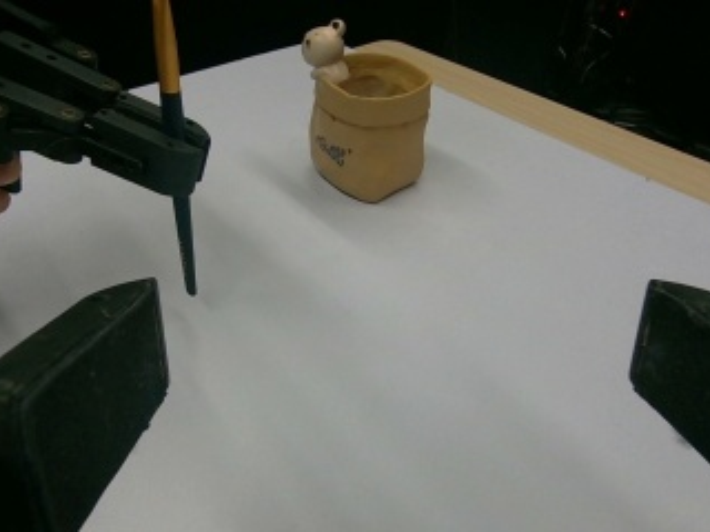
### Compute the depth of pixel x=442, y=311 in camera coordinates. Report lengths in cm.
about 26.2 cm

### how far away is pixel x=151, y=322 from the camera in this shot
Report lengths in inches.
about 3.2 in

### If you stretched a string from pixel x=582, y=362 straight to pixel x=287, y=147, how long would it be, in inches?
about 10.5 in

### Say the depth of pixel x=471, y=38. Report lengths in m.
about 1.372 m

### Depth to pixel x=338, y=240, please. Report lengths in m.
about 0.306 m

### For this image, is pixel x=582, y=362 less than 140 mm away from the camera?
nope

